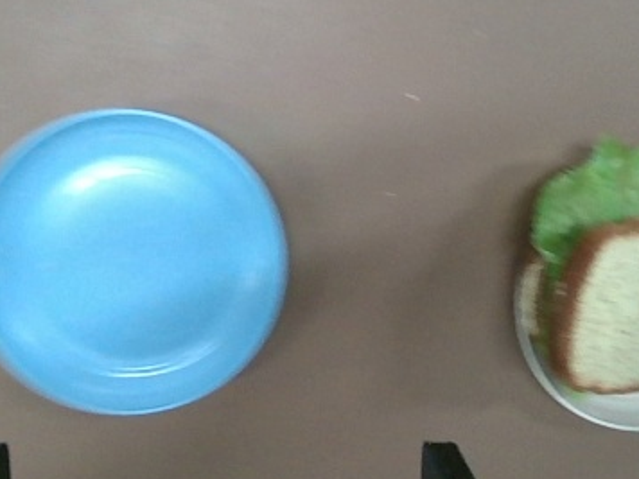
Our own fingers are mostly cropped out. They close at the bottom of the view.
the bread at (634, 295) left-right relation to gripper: right
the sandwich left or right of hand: right
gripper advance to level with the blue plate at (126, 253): 29 centimeters
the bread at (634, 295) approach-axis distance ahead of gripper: 26 centimeters
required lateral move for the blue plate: left
